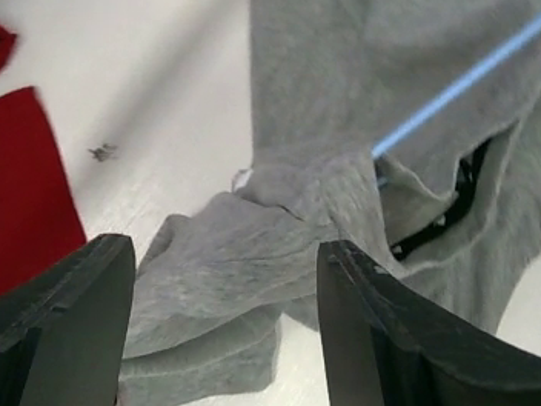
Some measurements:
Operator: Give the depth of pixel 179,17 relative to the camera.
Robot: I'd estimate 46.3 centimetres.
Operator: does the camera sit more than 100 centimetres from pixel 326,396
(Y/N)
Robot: N.
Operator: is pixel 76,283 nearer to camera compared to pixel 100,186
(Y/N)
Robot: Y.
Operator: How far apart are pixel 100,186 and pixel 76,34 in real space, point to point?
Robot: Looks like 12.2 centimetres.
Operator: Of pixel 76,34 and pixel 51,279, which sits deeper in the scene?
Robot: Pixel 76,34, by depth.
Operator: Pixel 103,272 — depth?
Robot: It's about 12.2 centimetres away.
